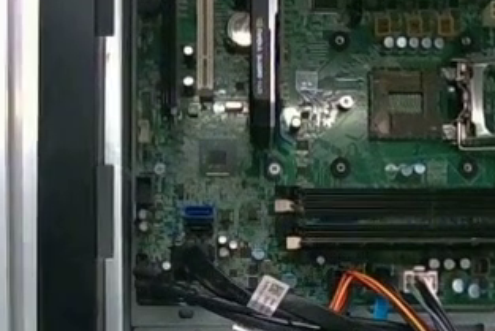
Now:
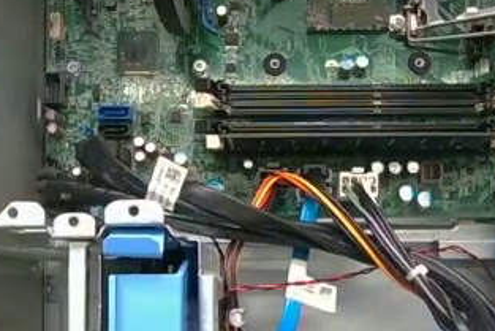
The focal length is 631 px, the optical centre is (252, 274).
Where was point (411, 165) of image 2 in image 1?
[464, 262]
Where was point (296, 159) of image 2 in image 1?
[361, 252]
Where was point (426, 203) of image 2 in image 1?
[475, 294]
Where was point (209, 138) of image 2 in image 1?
[289, 240]
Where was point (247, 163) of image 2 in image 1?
[320, 259]
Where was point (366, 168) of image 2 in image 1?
[425, 266]
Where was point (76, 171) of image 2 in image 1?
[166, 266]
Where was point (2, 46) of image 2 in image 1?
hidden
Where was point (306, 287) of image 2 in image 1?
out of view
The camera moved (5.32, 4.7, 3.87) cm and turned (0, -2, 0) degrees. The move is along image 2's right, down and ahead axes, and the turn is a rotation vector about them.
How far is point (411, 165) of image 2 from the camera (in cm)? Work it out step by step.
Same point in image 1: (464, 262)
Lens distortion: small
Corrected for the turn = (464, 262) rotated by (0, 2, 0) degrees = (489, 262)
Parallax in y = 262 - 165 = 97 px
Pixels from centre = 262 - 274 = -12 px
Depth = (focal length * move down - pixels from centre * move ahead) / parallax = (631 * 4.7 - (-12) * 3.87) / 97 = (2965.7 - (-46.44)) / 97 = 3012.14 / 97 = 31.1 cm
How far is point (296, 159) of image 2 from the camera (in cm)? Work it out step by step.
Same point in image 1: (361, 252)
Lens distortion: small
Corrected for the turn = (361, 252) rotated by (0, 2, 0) degrees = (384, 252)
Parallax in y = 252 - 159 = 93 px
Pixels from centre = 252 - 274 = -22 px
Depth = (focal length * move down - pixels from centre * move ahead) / parallax = (631 * 4.7 - (-22) * 3.87) / 93 = (2965.7 - (-85.14)) / 93 = 3050.84 / 93 = 32.8 cm
